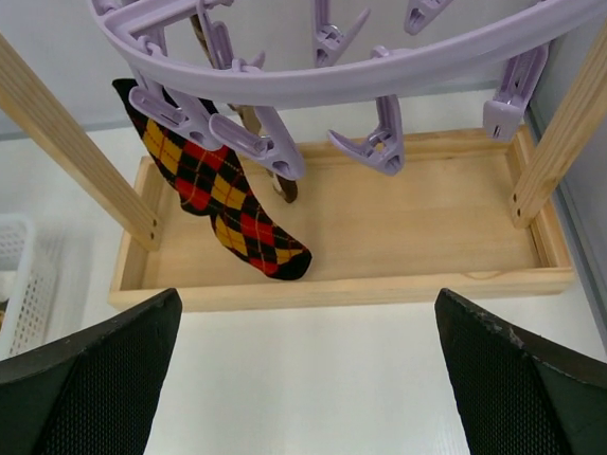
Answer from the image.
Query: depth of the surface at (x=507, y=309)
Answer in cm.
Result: 50.2 cm
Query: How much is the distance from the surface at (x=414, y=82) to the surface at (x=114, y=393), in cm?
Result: 13.3 cm
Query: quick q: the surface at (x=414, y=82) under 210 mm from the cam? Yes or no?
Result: yes
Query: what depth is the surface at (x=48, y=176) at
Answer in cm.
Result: 72.6 cm
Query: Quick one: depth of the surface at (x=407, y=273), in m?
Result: 0.540 m
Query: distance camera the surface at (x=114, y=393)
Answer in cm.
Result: 10.0 cm
